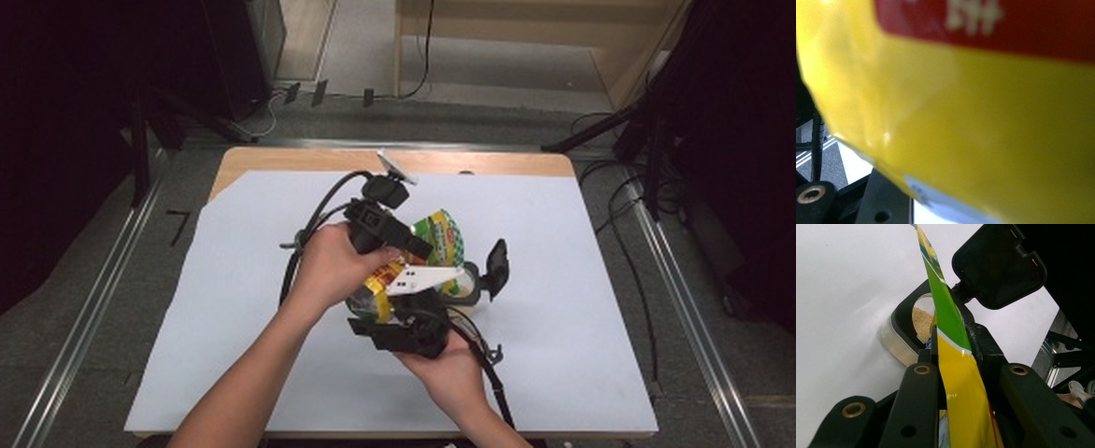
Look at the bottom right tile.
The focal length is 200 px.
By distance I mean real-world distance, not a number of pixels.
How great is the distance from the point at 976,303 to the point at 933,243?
0.119m

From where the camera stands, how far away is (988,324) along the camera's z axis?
344mm

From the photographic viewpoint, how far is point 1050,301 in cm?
44.3

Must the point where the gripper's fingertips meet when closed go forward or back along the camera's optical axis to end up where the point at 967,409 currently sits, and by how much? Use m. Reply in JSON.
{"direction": "back", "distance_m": 0.041}

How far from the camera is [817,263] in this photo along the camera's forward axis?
0.229 m

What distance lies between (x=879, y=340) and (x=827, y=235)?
0.143 m

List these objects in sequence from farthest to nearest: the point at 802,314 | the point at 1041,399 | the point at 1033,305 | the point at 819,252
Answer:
the point at 1033,305, the point at 819,252, the point at 802,314, the point at 1041,399

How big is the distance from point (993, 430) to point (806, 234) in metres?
0.284

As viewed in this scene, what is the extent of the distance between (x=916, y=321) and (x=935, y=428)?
0.474ft

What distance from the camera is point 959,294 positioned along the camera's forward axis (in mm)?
224

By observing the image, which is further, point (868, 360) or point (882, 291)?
point (882, 291)

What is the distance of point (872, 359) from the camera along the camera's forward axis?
240mm

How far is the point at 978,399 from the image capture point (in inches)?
2.93

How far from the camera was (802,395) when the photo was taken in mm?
199

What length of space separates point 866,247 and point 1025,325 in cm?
30.1

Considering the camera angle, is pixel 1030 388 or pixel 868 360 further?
pixel 868 360

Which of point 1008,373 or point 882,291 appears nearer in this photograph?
point 1008,373

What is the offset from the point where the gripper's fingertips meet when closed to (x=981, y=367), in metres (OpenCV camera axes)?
(0.010, 0.011, -0.024)

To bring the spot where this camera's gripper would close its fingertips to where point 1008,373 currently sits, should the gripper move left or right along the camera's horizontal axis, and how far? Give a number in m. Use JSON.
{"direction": "right", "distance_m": 0.018}

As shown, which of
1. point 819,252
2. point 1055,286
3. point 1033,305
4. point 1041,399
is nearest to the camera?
point 1041,399

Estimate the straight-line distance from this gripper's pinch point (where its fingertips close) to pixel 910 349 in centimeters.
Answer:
9.8

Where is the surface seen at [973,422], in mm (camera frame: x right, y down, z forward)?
(9, 29, 68)

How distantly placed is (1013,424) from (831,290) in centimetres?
24.1

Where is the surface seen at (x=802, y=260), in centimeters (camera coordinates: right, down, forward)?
(-16.3, -8.5, 22.2)

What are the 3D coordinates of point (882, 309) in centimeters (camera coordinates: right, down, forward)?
(-8.1, -3.4, 25.8)

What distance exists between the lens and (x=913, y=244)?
0.300 m

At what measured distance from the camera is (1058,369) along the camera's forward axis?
153.8 cm
